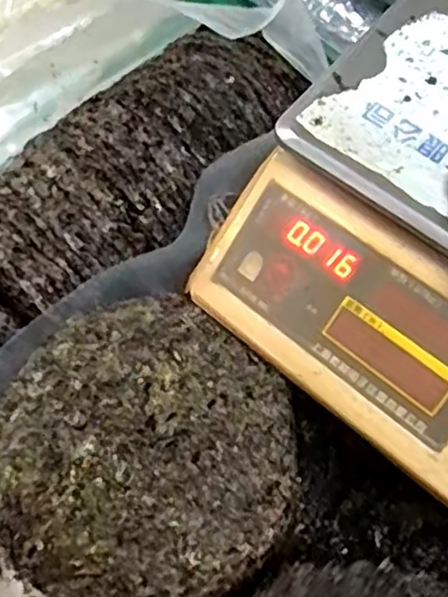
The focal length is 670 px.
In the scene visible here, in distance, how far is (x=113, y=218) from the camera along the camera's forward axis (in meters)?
0.550

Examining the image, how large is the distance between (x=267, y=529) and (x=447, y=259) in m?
0.194

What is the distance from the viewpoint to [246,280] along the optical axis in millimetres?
462

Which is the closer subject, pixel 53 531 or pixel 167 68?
pixel 53 531

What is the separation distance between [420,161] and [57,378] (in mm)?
282

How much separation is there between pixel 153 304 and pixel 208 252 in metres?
0.061

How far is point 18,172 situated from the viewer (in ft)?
1.852

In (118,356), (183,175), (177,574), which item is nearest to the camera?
(177,574)

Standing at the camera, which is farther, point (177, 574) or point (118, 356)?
point (118, 356)

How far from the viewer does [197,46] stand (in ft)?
2.080

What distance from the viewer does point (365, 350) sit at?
43.0 cm

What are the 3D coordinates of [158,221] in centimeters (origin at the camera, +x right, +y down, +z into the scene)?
(-5.6, -6.6, 56.7)

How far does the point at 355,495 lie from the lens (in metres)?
0.573

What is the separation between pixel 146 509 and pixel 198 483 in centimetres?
3.5

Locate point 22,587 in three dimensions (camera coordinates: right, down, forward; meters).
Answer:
(-0.164, 0.233, 0.582)

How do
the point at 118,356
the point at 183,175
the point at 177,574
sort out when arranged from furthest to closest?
1. the point at 183,175
2. the point at 118,356
3. the point at 177,574

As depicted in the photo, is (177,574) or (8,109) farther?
(8,109)

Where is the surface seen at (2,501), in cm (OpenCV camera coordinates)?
(-13.7, 12.4, 43.5)

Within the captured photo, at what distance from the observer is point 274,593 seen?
1.338ft

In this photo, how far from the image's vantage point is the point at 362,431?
0.434m

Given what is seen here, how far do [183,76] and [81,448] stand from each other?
1.136 feet

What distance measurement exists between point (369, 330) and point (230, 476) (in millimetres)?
127

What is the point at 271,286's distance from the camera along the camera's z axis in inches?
17.94
